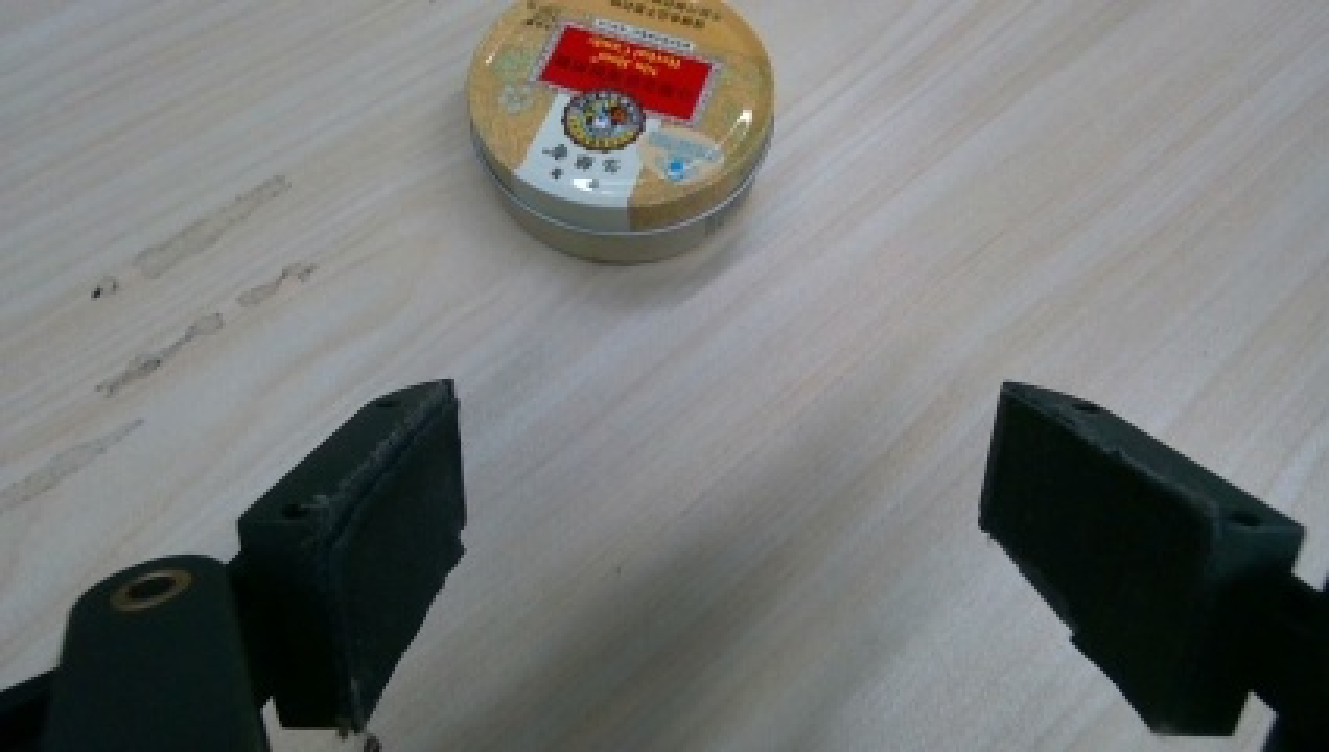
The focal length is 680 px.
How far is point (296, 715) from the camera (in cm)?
6.6
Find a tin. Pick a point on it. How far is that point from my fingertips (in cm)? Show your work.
Where the fingertips would meet: at (722, 421), depth ≈ 11.4 cm
Tin: at (625, 120), depth ≈ 14.9 cm
Ahead = object depth − fingertip depth = 14.9 − 11.4 = 3.5 cm
Right of the fingertips ≈ -1.8 cm
Down from the fingertips ≈ -6.4 cm
Total distance = √(ahead² + right² + down²) = √(3.5² + (-1.8)² + (-6.4)²) = 7.5 cm
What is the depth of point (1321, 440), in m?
0.153
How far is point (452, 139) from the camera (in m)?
0.175
